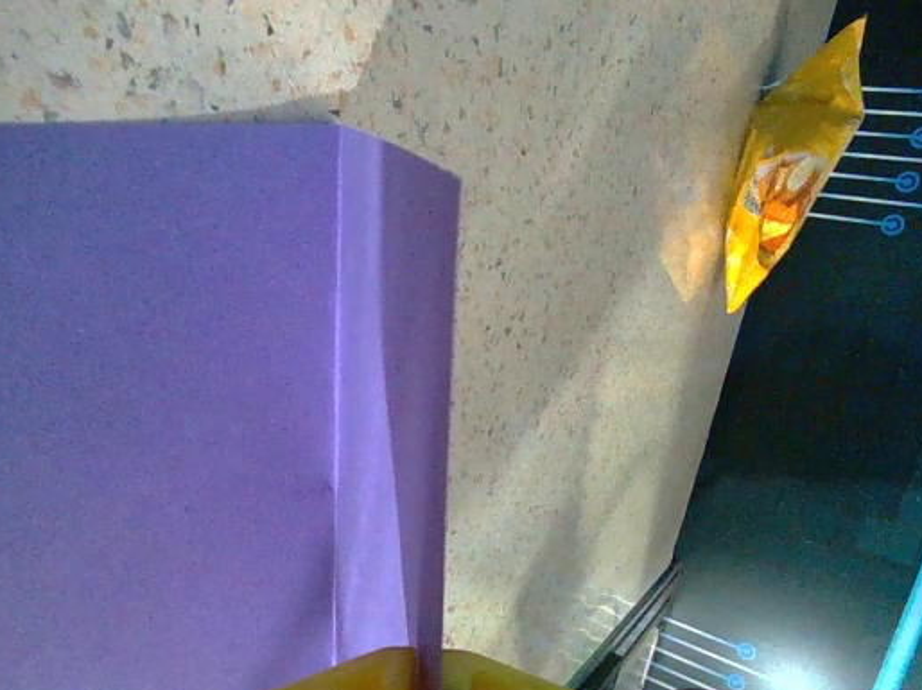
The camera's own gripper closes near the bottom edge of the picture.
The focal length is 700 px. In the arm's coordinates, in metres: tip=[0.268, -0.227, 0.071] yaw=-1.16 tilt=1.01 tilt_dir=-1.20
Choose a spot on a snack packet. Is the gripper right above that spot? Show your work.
Snack packet: at (782, 171)
Going straight down, the gripper lands at: (143, 539)
Gap right in the image ≈ 0.388 m
Gap up in the image ≈ 0.014 m
Image right, in the arm's axes = (cos(yaw), sin(yaw)) = (cos(-1.16), sin(-1.16)) = (0.399, -0.917)
Image up, in the arm's axes = (-sin(yaw), cos(yaw)) = (0.917, 0.399)
Move = gap right · image right + gap up · image up = 0.388 · (0.399, -0.917) + 0.014 · (0.917, 0.399) = (0.168, -0.350) m
New position = tip + move = (0.268, -0.227) + (0.168, -0.350) = (0.436, -0.577) m
Length of the move = √(0.168² + (-0.350)²) = 0.388 m
Lined up (within 0.02 m)? 0.388 ≥ 0.02, so no
